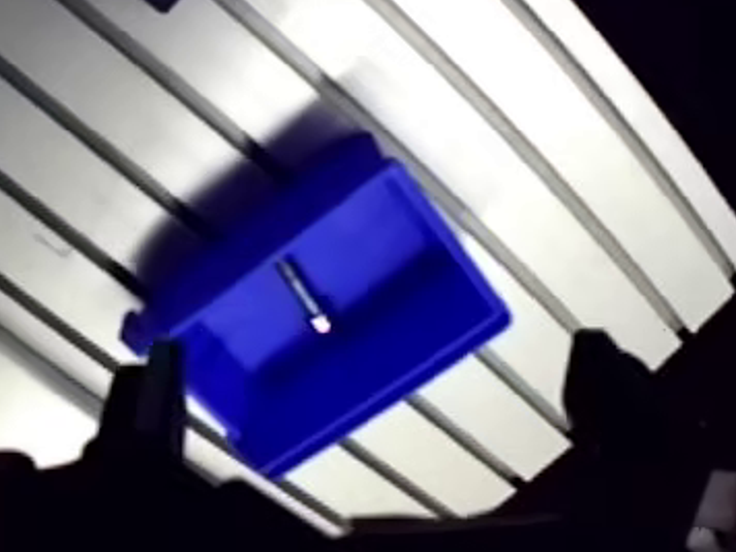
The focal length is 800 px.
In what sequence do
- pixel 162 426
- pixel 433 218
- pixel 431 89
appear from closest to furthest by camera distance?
pixel 162 426 < pixel 433 218 < pixel 431 89

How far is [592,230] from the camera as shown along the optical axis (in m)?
0.459

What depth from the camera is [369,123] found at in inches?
16.19

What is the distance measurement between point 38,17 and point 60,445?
252 millimetres

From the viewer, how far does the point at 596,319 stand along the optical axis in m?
0.476

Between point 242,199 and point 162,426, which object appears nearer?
point 162,426

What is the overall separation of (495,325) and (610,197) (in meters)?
0.121

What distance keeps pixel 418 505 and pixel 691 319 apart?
21.9 centimetres

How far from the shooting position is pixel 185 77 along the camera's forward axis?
1.241ft

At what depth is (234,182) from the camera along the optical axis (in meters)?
0.407

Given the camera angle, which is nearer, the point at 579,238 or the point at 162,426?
the point at 162,426

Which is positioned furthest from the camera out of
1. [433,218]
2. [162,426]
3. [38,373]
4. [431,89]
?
[38,373]

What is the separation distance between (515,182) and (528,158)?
0.68 inches

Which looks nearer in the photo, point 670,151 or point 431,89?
point 431,89

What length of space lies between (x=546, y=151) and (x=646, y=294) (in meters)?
0.125

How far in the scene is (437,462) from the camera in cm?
50.6

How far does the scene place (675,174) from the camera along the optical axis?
44.2 centimetres

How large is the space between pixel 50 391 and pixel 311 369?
15.2 cm

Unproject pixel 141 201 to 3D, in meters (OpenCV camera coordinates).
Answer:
(-0.118, -0.039, 0.402)

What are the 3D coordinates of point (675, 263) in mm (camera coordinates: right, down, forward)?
(192, -7, 468)

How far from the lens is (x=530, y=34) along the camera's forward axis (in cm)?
40.2

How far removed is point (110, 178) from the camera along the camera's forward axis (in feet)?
1.293

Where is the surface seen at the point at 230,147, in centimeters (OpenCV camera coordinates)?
(-7.0, -6.6, 39.8)
